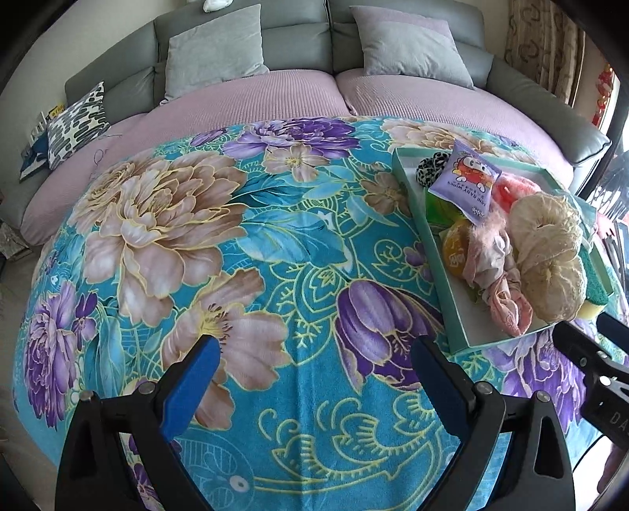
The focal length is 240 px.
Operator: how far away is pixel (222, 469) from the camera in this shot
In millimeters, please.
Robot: 121 millimeters
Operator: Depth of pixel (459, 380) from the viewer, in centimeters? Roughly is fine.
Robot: 7 centimeters
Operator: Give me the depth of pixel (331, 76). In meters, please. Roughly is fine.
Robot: 0.71 meters
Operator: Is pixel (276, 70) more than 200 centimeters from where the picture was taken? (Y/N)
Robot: N
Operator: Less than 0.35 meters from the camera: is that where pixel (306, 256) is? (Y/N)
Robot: Y
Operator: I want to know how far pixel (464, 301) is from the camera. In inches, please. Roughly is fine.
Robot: 7 inches
